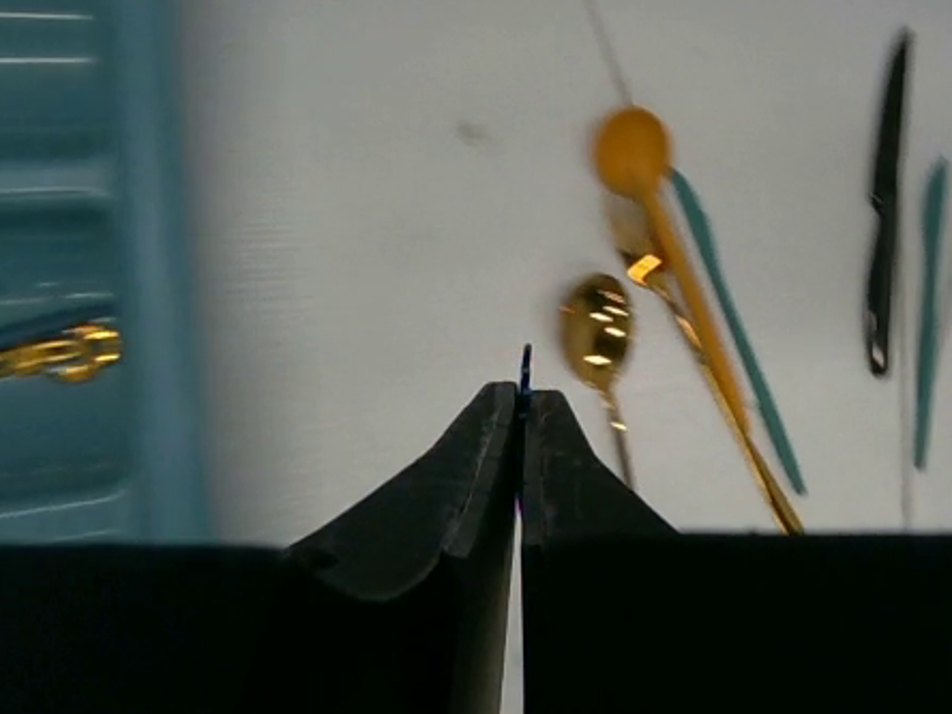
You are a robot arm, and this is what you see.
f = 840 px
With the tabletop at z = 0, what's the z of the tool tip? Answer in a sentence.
The fingertips are 0.237m off the tabletop.

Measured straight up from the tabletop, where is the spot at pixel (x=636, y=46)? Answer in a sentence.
The spot at pixel (x=636, y=46) is 0.000m above the tabletop.

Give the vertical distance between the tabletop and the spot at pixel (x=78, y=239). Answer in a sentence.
Relative to the tabletop, the height of the spot at pixel (x=78, y=239) is 0.033m.

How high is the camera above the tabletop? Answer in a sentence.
The camera is 0.381m above the tabletop.

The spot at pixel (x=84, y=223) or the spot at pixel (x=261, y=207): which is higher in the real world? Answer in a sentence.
The one that's higher is the spot at pixel (x=84, y=223).

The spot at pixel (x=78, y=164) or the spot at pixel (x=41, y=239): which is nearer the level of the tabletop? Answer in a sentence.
Of the spot at pixel (x=78, y=164) and the spot at pixel (x=41, y=239), the spot at pixel (x=41, y=239) is lower.

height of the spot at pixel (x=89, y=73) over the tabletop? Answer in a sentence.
Relative to the tabletop, the height of the spot at pixel (x=89, y=73) is 0.016m.

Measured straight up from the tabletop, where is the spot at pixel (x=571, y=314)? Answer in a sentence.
Relative to the tabletop, the height of the spot at pixel (x=571, y=314) is 0.018m.

